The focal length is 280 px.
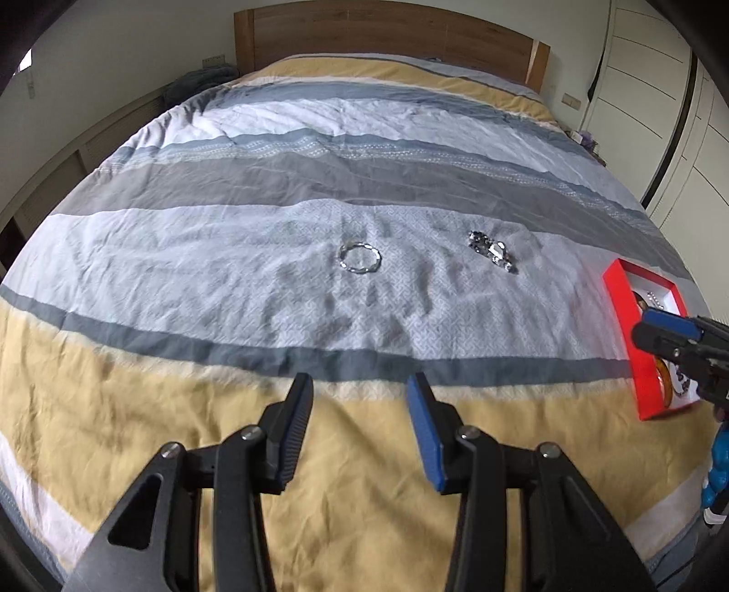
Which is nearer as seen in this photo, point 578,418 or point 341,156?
point 578,418

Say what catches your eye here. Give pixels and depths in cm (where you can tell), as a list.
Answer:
- bed [318,136]: 43.0 cm
- wooden headboard [387,36]
- silver ring-shaped bracelet [359,257]
- red box [622,313]

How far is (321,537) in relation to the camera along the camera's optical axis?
12.3cm

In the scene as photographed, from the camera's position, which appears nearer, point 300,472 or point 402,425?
point 300,472

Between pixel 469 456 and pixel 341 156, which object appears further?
pixel 341 156

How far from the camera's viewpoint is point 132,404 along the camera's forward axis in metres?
0.153

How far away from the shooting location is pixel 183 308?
207 mm

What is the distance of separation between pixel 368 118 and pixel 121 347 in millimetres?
622

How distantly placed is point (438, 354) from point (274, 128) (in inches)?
20.84

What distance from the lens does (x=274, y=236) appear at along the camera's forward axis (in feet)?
0.862

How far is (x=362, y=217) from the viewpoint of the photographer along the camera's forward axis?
0.280 m

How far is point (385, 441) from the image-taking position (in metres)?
0.164

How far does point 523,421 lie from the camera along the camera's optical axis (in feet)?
0.554

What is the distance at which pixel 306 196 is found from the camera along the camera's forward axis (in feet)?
1.012

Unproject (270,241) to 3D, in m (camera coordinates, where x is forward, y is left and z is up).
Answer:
(0.258, 0.088, 0.063)

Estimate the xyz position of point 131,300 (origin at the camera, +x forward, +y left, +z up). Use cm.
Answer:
(20.4, 22.2, 0.6)

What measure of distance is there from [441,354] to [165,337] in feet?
0.730

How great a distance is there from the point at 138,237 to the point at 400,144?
0.435m
